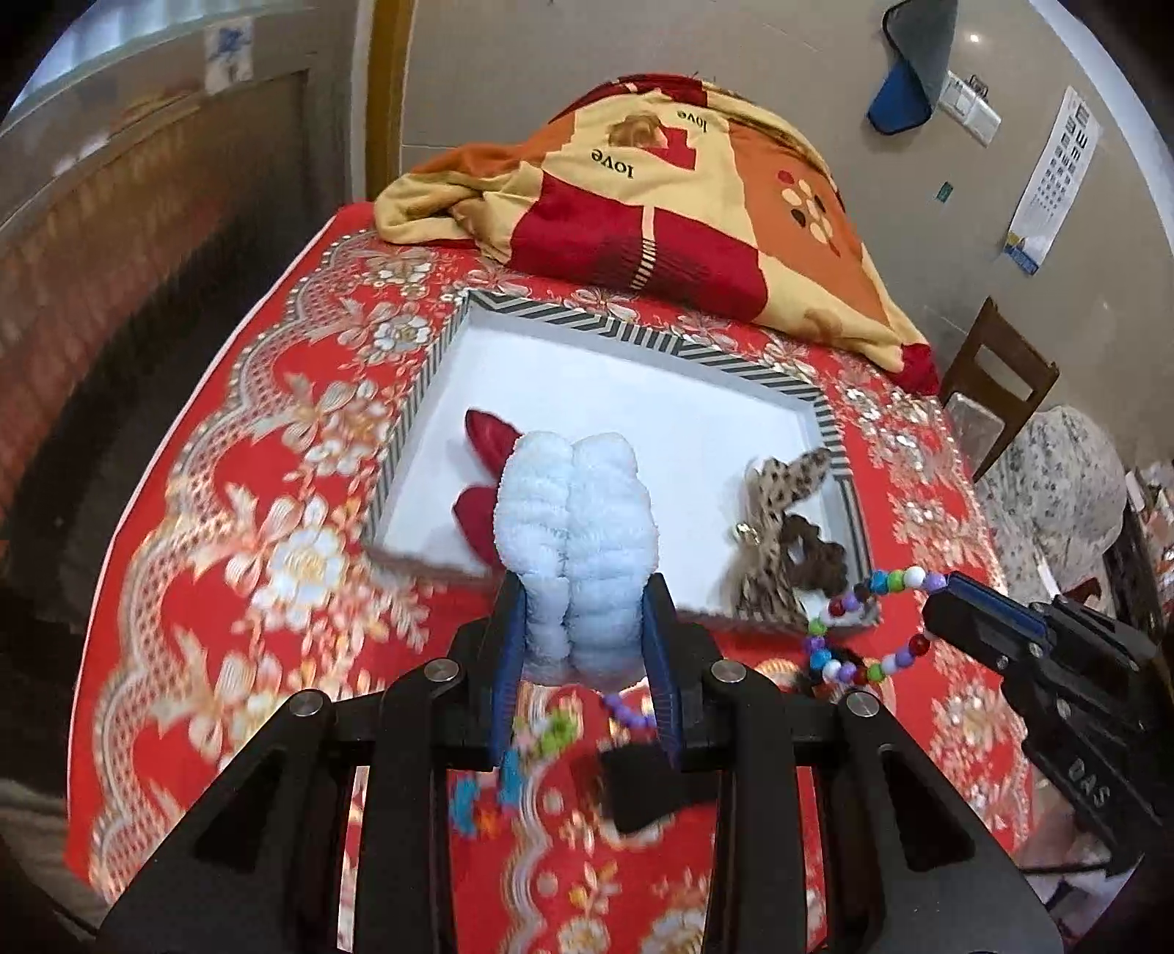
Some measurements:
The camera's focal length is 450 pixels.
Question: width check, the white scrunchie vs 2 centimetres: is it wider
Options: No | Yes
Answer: Yes

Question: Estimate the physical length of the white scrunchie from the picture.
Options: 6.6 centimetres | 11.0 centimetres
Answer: 6.6 centimetres

